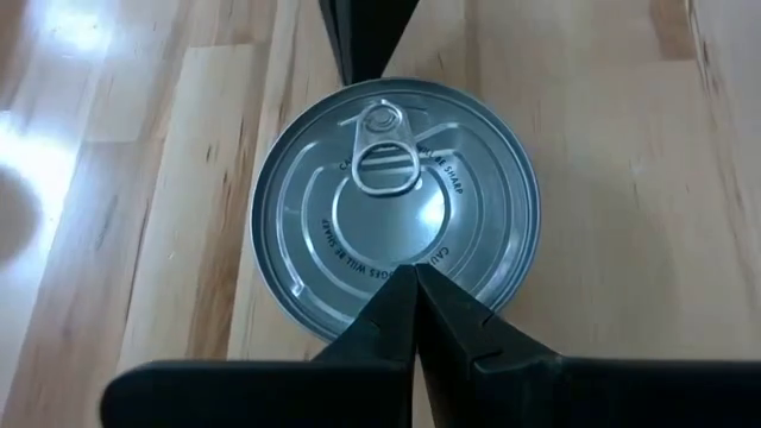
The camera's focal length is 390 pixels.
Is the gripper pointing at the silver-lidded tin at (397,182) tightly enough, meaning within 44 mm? Yes.
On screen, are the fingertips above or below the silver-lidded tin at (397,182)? Below.
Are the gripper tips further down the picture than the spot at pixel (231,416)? No.
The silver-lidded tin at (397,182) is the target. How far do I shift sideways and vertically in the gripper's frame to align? 6 mm left; 26 mm up.
